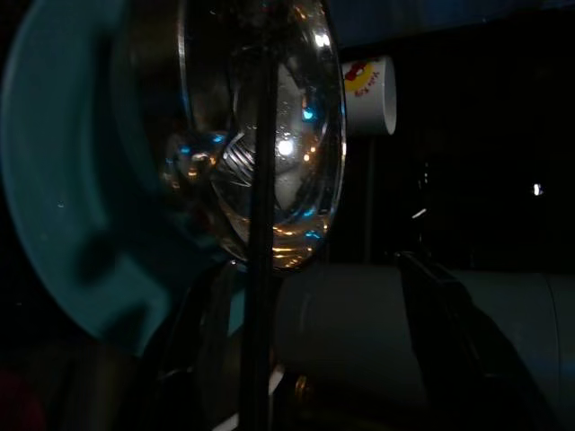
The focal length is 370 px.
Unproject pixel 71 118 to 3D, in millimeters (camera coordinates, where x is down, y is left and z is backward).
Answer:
(-33, 78, -131)

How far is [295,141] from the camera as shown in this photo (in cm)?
21.5

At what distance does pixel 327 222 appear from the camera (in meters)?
0.223

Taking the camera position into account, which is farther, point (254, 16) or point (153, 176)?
point (254, 16)

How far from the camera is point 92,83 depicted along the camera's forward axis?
13.8 cm

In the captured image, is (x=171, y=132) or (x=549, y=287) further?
(x=549, y=287)

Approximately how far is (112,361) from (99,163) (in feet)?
0.300

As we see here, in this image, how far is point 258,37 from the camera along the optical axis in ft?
0.547

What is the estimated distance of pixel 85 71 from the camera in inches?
5.28

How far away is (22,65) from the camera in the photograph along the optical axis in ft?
0.366

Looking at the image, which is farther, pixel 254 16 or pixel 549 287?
pixel 549 287

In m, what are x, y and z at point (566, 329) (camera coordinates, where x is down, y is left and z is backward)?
(0.087, -0.204, -0.262)

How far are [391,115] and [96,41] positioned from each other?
314mm

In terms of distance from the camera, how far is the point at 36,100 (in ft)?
0.382

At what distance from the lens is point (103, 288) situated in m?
0.152

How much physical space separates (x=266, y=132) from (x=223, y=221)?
0.034 metres

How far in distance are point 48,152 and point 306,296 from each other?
265mm
